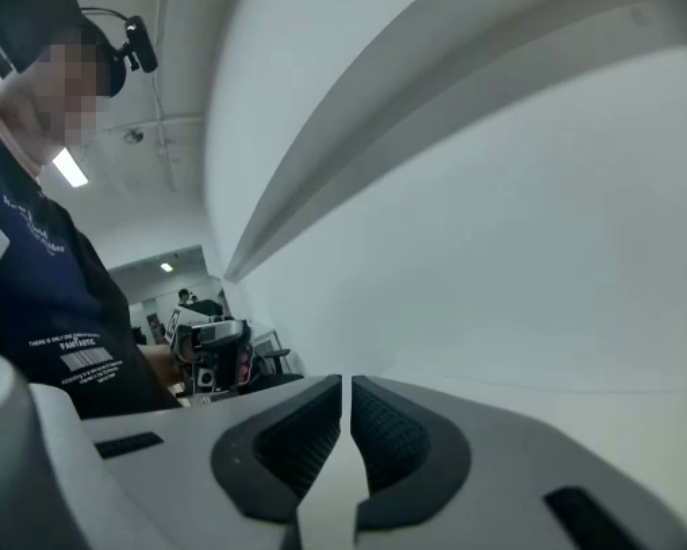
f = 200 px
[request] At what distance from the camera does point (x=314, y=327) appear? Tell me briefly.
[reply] Point (x=314, y=327) lies at roughly 1045 mm from the camera.
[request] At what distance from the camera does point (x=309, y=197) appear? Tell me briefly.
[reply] Point (x=309, y=197) lies at roughly 759 mm from the camera.
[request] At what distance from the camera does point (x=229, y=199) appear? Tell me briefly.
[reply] Point (x=229, y=199) lies at roughly 1152 mm from the camera.
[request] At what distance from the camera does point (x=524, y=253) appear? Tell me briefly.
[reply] Point (x=524, y=253) lies at roughly 295 mm from the camera.
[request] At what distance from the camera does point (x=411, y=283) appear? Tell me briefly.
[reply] Point (x=411, y=283) lies at roughly 511 mm from the camera.
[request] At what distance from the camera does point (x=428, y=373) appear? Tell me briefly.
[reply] Point (x=428, y=373) lies at roughly 534 mm from the camera.
